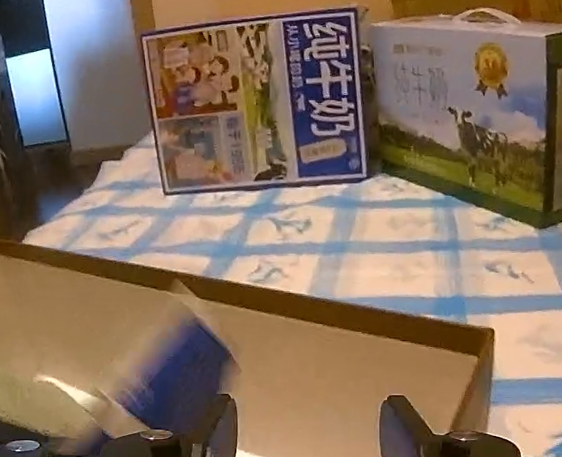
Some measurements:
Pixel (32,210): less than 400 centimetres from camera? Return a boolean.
true

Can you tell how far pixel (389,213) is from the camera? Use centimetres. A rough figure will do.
67 centimetres or so.

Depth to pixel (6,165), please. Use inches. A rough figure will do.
I'd estimate 117 inches.

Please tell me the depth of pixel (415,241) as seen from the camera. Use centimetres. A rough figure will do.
About 59 centimetres.

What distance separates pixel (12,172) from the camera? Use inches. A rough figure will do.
Around 119 inches.

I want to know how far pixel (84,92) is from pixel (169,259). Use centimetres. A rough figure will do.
260 centimetres or so.

